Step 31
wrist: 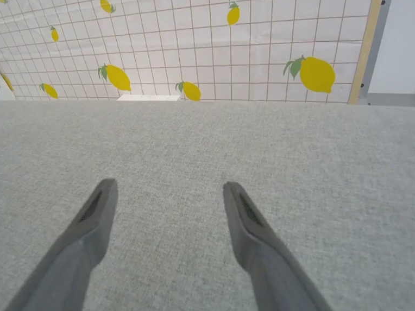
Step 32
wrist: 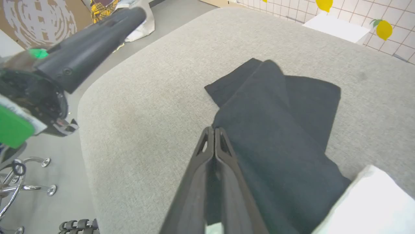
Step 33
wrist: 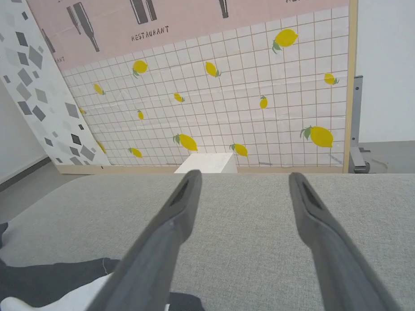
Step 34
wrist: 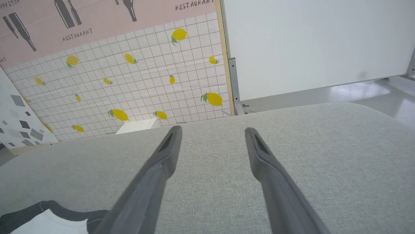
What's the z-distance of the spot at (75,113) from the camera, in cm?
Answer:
99 cm
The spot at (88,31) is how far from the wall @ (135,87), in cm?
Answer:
34 cm
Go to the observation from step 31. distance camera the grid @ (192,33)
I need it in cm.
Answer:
73 cm
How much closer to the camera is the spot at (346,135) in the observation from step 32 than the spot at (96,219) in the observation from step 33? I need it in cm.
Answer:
24 cm
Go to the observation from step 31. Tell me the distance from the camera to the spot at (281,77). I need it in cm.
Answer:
74 cm
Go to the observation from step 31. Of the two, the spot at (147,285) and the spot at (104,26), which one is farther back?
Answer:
the spot at (104,26)
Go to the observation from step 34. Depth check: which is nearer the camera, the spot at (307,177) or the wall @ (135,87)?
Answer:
the spot at (307,177)
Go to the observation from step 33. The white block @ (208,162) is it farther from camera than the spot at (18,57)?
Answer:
no
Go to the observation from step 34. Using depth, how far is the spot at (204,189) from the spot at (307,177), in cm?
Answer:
14 cm
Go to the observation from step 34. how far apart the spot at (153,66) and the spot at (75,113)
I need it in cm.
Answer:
63 cm
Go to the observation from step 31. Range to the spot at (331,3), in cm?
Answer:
62 cm
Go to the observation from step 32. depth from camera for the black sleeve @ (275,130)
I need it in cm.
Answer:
16 cm
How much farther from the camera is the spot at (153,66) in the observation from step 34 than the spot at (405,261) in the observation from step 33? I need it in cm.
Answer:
63 cm
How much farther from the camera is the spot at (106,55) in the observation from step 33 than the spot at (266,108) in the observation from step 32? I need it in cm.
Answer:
82 cm
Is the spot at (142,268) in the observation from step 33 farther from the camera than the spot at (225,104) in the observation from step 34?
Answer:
no
